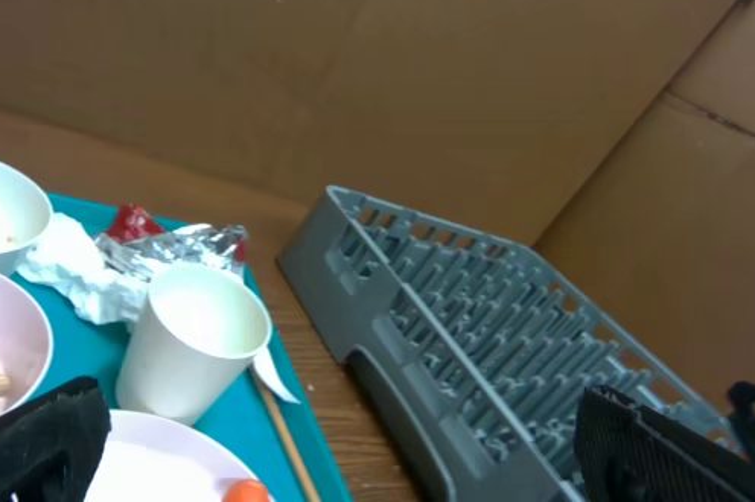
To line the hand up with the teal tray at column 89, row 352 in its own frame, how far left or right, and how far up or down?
16.5 centimeters left, 14.1 centimeters down

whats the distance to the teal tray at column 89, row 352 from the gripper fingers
28.3 centimeters

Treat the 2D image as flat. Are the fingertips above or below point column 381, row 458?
above

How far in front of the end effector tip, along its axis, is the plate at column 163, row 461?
12.3 centimeters

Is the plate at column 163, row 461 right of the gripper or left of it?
left

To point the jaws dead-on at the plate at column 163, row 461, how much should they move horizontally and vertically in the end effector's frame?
10.2 centimeters left, 17.2 centimeters down

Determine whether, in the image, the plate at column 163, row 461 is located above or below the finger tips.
below

